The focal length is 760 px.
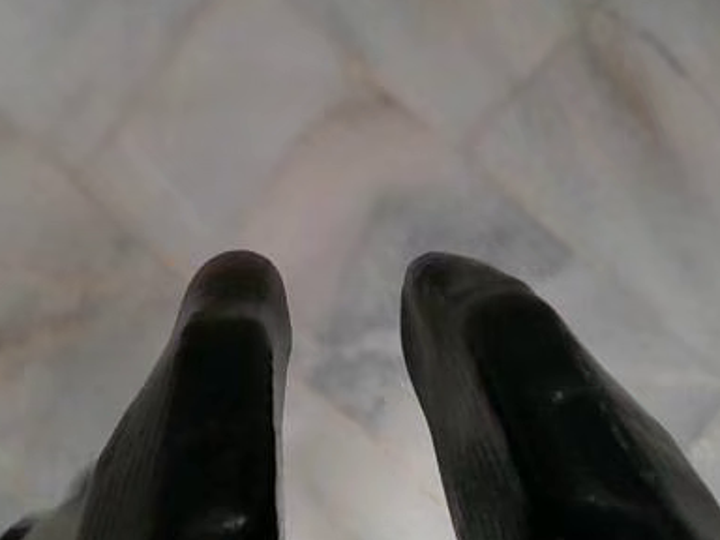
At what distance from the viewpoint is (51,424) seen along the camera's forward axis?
0.647m

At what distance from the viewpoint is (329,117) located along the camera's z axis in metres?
0.715

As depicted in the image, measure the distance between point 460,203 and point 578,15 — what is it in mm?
232

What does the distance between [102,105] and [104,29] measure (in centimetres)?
7.9

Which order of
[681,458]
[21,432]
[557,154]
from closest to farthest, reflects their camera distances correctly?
[681,458] → [21,432] → [557,154]

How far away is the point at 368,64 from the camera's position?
728 millimetres

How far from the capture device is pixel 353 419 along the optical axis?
0.688 m

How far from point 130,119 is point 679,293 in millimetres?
537

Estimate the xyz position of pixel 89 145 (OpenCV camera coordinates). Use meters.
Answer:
(-0.253, -0.116, 0.680)

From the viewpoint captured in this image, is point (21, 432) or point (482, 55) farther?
point (482, 55)

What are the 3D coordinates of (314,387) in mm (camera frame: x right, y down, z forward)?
(-43, 104, 686)

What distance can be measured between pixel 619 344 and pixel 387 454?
0.236m

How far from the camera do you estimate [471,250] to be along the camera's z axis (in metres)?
0.720

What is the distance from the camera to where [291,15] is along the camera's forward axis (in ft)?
2.378

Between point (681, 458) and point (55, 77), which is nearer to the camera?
point (681, 458)

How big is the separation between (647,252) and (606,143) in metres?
0.109

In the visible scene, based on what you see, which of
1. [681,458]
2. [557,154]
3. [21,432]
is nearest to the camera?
[681,458]

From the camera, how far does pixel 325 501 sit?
67.7 cm

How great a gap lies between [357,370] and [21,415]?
30.0 centimetres

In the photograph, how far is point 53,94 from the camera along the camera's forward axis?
682 millimetres

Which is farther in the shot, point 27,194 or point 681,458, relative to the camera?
point 27,194

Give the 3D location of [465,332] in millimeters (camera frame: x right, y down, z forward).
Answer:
(10, 6, 76)

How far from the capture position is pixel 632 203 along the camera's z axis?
0.748m
